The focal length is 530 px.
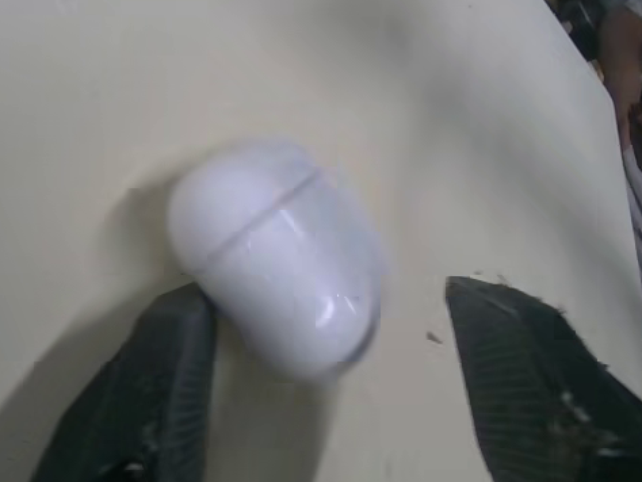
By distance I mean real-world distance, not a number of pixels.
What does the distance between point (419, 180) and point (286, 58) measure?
6.3 cm

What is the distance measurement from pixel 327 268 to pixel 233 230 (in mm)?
17

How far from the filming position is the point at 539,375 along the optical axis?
69 millimetres

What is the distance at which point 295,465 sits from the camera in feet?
0.334

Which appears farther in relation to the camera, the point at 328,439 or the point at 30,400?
the point at 328,439

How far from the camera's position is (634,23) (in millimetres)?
1070

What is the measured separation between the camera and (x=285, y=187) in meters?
0.094

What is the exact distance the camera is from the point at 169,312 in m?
0.081

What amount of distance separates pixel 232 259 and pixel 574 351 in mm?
51

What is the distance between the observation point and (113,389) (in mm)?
67

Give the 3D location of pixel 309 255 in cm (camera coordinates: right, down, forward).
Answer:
(-0.2, 0.2, 9.0)

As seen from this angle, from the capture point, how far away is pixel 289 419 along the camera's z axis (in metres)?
0.105

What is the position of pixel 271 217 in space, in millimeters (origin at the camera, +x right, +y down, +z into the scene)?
(-8, -4, 89)

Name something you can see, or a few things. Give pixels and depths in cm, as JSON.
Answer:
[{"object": "small white earbud case", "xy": [274, 255], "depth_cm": 8.7}]

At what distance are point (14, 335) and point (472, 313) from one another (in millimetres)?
74

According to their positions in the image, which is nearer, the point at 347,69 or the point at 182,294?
the point at 182,294

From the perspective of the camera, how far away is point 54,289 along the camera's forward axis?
84 millimetres
